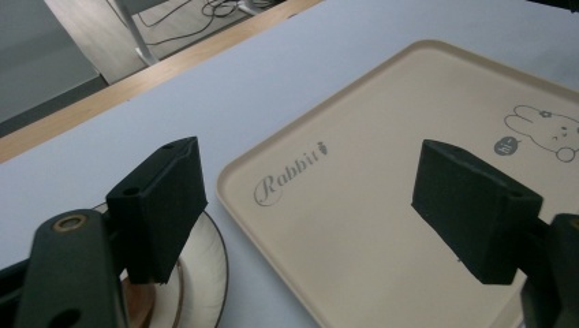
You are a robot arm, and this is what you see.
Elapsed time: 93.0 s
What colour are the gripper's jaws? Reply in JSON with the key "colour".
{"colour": "black"}
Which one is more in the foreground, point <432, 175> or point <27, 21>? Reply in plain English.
The closer one is point <432, 175>.
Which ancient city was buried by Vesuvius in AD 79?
Pompeii was buried by the eruption of Vesuvius in AD 79.
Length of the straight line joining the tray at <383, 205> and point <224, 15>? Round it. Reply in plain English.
Roughly 2.16 m.
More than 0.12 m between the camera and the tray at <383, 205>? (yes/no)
yes
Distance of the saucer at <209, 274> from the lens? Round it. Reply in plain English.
The saucer at <209, 274> sits about 0.24 m away.
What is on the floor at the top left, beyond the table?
Dark cables
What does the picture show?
A gripper's two dark jaws are over a white table holding a beige tray with a rabbit drawing and a round dish with a dark rim.
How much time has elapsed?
93.0 seconds
